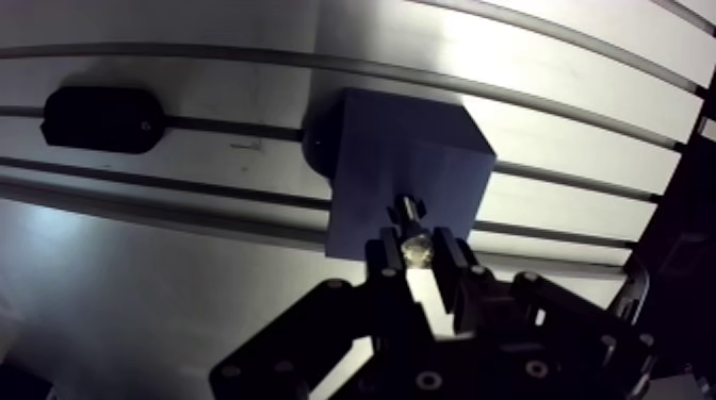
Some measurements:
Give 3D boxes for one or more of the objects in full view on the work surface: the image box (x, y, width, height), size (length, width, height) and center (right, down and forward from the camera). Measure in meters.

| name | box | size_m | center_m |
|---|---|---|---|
| black plastic part | [42, 87, 124, 67] | [0.099, 0.041, 0.018] | [-0.175, -0.056, 0.235] |

